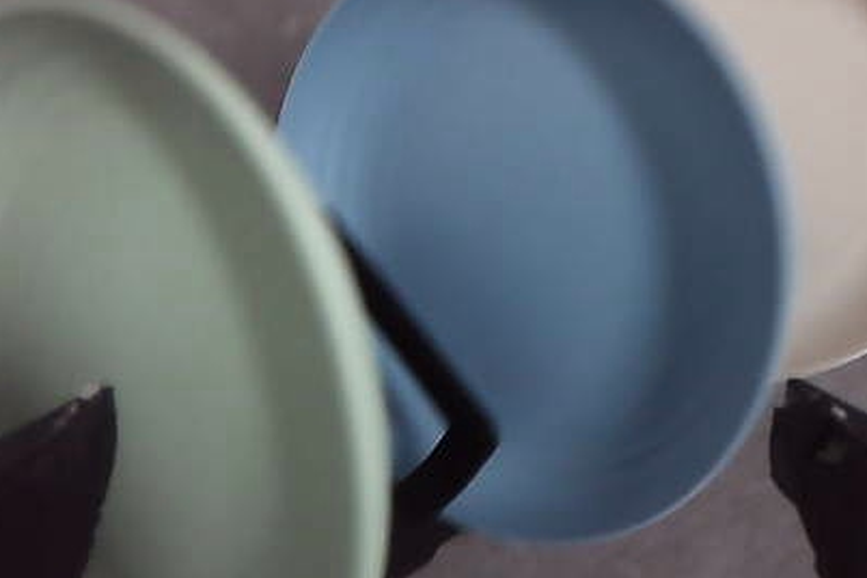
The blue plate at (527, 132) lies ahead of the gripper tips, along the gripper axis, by 201 mm.
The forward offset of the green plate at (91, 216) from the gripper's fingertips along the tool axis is 109 mm.
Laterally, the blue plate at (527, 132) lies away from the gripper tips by 26 mm to the right.
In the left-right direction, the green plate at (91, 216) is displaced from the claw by 87 mm to the left.
